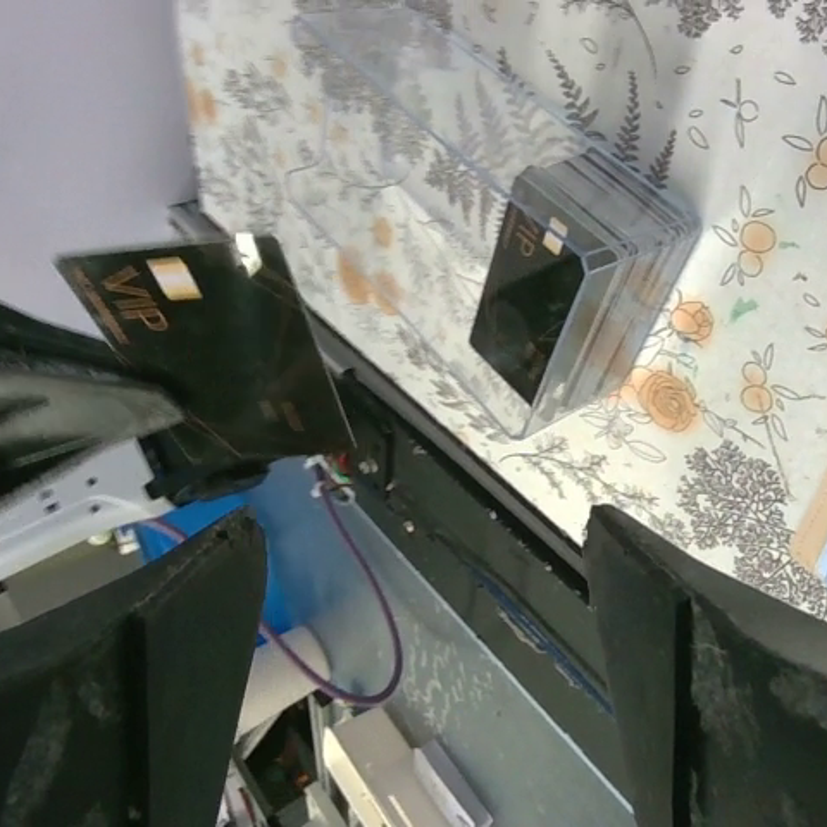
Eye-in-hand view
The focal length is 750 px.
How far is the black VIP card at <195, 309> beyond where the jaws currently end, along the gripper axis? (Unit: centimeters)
The black VIP card at <195, 309> is 5.9 cm ahead.
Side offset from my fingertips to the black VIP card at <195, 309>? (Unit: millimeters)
Around 57 mm to the left.
